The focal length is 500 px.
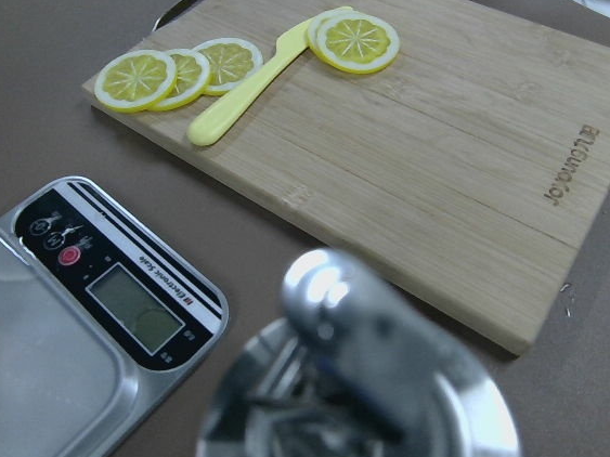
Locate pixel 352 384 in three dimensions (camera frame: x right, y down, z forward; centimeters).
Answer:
(1.8, 5.9, 19.1)

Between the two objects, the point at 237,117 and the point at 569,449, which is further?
the point at 237,117

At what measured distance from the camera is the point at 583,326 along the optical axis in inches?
10.18

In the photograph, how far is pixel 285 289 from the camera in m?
0.262

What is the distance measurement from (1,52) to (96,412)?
1.098 feet

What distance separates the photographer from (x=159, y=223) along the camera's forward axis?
0.997 feet

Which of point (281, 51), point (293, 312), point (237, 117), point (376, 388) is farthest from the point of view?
point (281, 51)

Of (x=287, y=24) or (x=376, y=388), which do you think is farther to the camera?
(x=287, y=24)

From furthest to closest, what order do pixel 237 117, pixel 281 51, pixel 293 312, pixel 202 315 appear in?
pixel 281 51, pixel 237 117, pixel 202 315, pixel 293 312

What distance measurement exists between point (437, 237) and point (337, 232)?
0.054 metres

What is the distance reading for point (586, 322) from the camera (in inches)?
10.24

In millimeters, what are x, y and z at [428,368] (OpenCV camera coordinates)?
(48, 54, 195)

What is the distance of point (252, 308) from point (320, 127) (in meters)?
0.124

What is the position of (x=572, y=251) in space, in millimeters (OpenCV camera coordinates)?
(140, 12, 263)

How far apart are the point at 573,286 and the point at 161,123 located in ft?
0.866

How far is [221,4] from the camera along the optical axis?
0.397m

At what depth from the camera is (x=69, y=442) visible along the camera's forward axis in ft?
0.663

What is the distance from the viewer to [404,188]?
291 mm

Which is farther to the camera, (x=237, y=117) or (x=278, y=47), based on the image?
(x=278, y=47)

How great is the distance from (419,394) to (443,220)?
0.117 m

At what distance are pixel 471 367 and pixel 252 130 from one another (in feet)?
0.635

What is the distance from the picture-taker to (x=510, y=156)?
11.83 inches

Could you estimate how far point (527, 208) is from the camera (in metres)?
0.279
